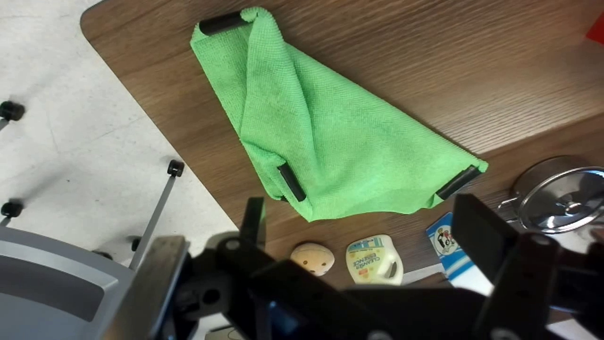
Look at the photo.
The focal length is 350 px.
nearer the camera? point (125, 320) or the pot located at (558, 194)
point (125, 320)
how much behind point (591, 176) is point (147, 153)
roughly 92.2 cm
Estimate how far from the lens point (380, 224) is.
roughly 44.6 cm
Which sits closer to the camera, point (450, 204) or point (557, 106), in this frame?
point (557, 106)
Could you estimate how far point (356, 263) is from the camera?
roughly 43.8 cm
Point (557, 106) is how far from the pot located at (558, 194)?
roughly 9.8 cm
